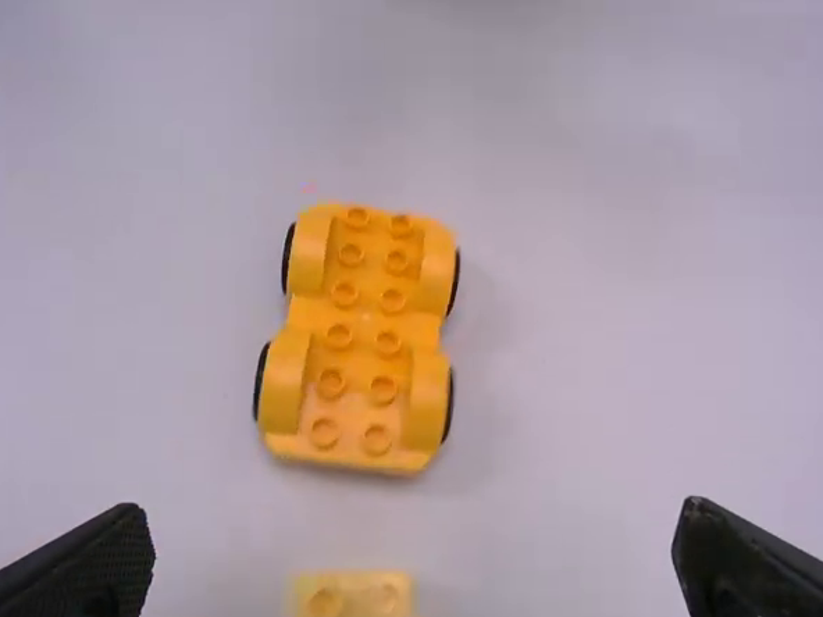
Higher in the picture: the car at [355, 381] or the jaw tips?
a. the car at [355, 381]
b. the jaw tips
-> a.
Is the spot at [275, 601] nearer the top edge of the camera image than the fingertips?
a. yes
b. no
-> b.
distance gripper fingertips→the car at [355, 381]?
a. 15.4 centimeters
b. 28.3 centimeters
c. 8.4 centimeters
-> c.
